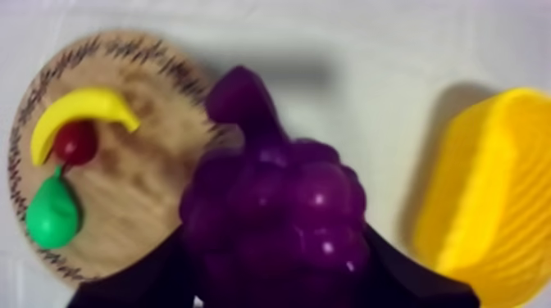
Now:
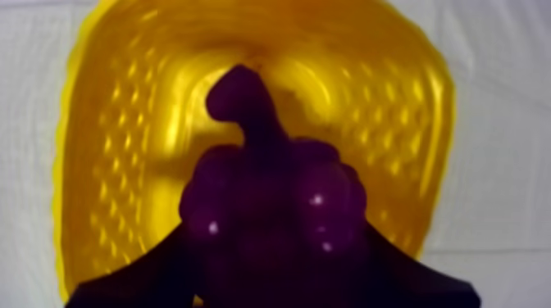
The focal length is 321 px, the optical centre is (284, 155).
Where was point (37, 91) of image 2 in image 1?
[341, 106]
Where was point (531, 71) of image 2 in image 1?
out of view
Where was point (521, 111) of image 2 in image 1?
out of view
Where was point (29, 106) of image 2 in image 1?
[330, 117]
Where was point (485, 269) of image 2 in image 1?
out of view
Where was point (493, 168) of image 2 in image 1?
out of view
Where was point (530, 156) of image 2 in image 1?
out of view
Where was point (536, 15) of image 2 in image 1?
out of view
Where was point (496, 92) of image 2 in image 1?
out of view
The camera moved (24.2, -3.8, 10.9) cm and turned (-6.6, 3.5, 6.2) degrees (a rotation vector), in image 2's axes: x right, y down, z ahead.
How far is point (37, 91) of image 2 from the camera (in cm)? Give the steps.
Same point in image 1: (341, 106)
Lens distortion: too large to triangulate
Depth ≈ 20.9 cm
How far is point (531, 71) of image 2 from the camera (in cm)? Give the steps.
Same point in image 1: out of view, so can't triangulate
Depth ≈ 25.6 cm
